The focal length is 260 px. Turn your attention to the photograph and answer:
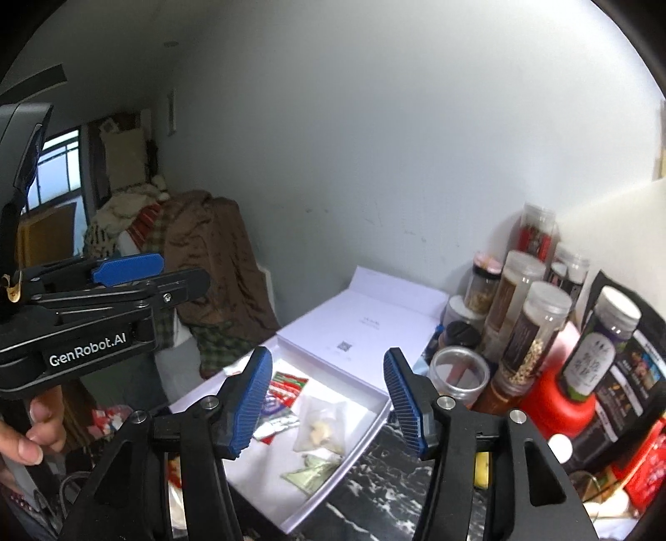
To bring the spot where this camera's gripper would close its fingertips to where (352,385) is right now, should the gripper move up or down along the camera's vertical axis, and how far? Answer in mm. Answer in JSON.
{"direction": "down", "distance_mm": 111}

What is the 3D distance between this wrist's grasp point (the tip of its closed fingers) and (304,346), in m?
0.284

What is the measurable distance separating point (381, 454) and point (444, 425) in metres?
0.293

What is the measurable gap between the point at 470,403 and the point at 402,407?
26.7cm

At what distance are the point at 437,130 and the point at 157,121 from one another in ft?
9.092

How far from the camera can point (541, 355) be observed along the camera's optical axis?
0.699 feet

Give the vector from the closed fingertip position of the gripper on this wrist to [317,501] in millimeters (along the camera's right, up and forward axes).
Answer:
(-14, -225, 97)

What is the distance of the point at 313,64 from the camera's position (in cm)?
48.2

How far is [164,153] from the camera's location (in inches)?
68.83

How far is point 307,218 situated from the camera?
71.2 cm

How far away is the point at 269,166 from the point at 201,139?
2.278 ft

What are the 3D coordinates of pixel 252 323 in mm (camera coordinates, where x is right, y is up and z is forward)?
(-276, -143, 899)

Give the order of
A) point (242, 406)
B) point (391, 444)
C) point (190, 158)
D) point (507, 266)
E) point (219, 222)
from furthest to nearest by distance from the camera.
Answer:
1. point (190, 158)
2. point (219, 222)
3. point (391, 444)
4. point (507, 266)
5. point (242, 406)

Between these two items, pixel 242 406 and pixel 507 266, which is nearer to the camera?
pixel 242 406

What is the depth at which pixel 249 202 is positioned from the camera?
90.4 cm

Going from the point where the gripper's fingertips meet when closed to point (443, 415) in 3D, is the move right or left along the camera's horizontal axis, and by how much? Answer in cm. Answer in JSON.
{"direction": "right", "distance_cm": 3.7}

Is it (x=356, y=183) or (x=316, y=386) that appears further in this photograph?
(x=356, y=183)

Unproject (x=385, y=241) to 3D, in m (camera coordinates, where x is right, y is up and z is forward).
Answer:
(0.126, 0.094, 0.554)

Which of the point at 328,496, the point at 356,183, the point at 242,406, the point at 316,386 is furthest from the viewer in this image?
the point at 356,183

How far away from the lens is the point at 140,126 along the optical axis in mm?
1992

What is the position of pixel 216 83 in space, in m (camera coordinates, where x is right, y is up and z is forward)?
(-0.514, 0.919, 0.817)

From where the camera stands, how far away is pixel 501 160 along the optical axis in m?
0.317

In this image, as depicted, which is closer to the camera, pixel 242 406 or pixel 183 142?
pixel 242 406

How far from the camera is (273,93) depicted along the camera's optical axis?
2.021 ft

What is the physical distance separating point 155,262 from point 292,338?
0.291 metres

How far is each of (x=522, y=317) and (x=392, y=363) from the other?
23.3 centimetres

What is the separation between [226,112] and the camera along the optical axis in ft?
2.721
